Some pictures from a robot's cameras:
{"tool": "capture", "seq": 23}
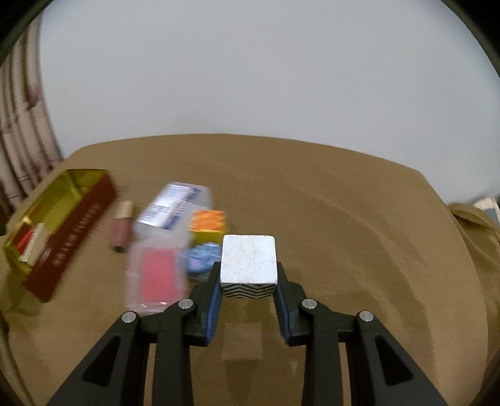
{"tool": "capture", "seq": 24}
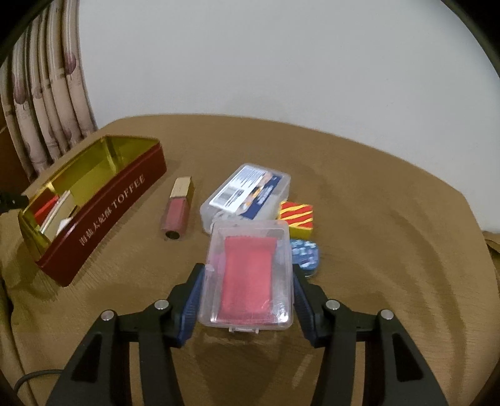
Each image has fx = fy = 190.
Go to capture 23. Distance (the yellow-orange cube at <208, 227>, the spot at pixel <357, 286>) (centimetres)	16.7
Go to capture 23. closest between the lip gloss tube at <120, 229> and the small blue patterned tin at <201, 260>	small blue patterned tin
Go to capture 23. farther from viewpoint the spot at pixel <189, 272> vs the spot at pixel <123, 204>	spot at pixel <123, 204>
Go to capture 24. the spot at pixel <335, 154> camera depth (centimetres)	29.1
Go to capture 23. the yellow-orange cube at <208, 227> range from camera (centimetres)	18.4
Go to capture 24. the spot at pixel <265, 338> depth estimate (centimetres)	11.3
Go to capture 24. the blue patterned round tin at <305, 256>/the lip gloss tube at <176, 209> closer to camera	blue patterned round tin
